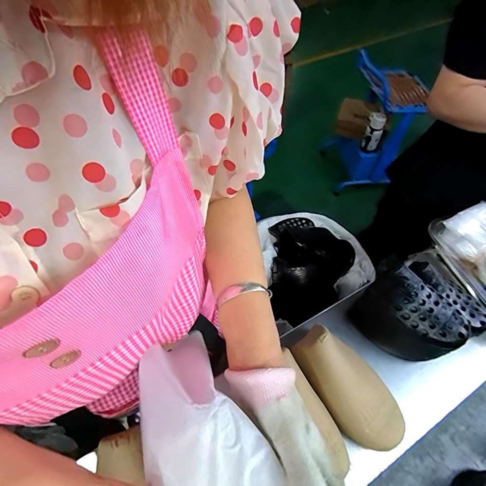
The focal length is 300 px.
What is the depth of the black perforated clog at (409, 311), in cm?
50.1
